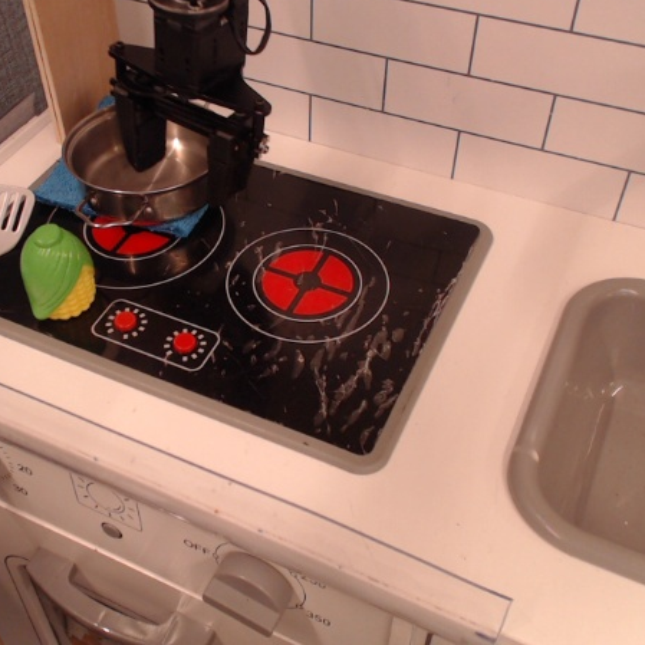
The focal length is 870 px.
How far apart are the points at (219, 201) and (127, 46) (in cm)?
9.8
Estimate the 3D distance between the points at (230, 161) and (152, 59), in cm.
7.1
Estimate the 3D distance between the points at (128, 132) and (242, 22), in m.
0.088
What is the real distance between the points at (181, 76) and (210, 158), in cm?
4.4
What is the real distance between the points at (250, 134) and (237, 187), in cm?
4.7
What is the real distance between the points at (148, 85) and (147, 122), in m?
0.022
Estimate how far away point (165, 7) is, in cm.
41.3
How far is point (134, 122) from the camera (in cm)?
47.8
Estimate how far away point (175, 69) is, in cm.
44.3
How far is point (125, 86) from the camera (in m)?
0.472
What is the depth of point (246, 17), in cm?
45.5
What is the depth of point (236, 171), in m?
0.485
